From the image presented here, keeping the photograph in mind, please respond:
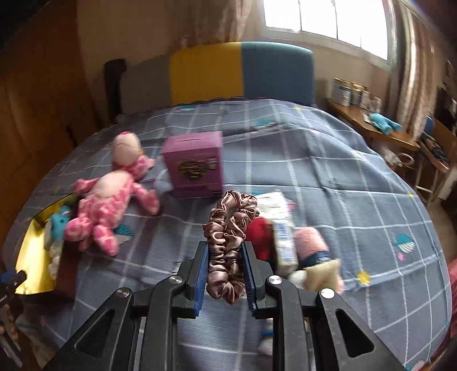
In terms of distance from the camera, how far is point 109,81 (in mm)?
791

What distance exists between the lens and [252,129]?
0.514m

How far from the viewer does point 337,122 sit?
514 mm

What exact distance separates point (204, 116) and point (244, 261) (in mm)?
656

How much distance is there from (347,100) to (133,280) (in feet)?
4.264

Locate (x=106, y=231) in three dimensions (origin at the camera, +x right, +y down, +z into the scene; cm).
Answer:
(-20.7, 5.7, 25.5)

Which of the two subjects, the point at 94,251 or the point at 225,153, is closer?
the point at 94,251

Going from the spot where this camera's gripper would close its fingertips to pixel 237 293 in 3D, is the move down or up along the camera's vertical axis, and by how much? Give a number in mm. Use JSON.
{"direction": "down", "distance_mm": 24}

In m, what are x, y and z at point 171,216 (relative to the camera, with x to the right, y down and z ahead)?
(-0.099, 0.031, 0.315)

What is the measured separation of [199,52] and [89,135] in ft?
3.542

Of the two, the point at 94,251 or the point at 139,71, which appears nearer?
the point at 94,251

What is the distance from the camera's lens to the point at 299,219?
0.984 ft

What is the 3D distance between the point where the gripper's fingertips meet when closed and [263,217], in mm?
147

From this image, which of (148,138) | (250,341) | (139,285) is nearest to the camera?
(250,341)

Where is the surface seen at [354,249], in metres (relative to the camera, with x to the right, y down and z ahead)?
(0.233, 0.090, 0.242)

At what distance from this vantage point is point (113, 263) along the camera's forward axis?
254 mm

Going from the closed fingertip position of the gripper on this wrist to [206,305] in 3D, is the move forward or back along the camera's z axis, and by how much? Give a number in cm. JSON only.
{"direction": "forward", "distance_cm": 8.1}

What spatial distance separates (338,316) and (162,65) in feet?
3.533

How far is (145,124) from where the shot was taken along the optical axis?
2.169ft

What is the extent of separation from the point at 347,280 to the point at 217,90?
893 millimetres

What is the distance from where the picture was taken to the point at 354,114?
688 mm

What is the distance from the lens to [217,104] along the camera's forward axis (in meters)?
0.695

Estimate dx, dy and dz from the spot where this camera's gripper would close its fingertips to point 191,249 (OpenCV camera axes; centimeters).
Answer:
(-5.6, 4.6, 14.8)

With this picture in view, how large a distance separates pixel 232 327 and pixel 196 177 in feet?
0.832

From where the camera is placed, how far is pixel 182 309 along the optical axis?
0.200 feet

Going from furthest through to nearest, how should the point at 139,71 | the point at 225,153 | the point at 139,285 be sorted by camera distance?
the point at 139,71
the point at 225,153
the point at 139,285

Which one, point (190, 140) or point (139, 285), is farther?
point (190, 140)
